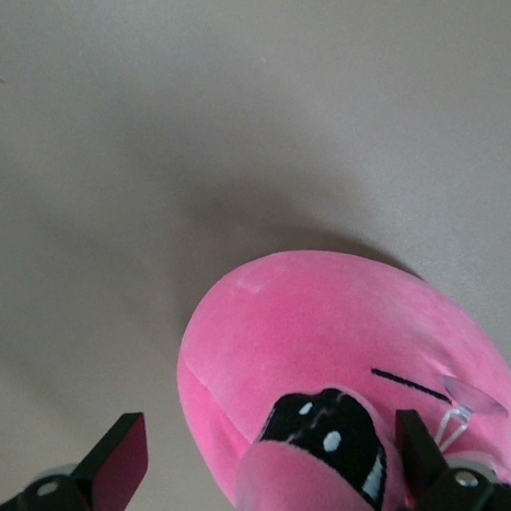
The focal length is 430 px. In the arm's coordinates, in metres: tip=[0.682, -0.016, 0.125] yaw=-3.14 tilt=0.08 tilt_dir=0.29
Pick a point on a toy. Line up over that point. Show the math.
Toy: at (318, 328)
Going straight down, the gripper lands at: (271, 418)
Offset right in the picture ≈ 0.017 m
Offset up in the picture ≈ 0.020 m
Picture right, in the arm's axes = (cos(yaw), sin(yaw)) = (cos(-3.14), sin(-3.14)) = (-1.000, -0.002)
Picture up, in the arm's axes = (-sin(yaw), cos(yaw)) = (0.002, -1.000)
Move = offset right × picture right + offset up × picture up = 0.017 × (-1.000, -0.002) + 0.020 × (0.002, -1.000) = (-0.017, -0.020) m
New position = tip + move = (0.682, -0.016) + (-0.017, -0.020) = (0.665, -0.036) m
Length of the move = √((-0.017)² + (-0.020)²) = 0.026 m
Lined up before moving (within 0.02 m)? 0.026 ≥ 0.02, so no
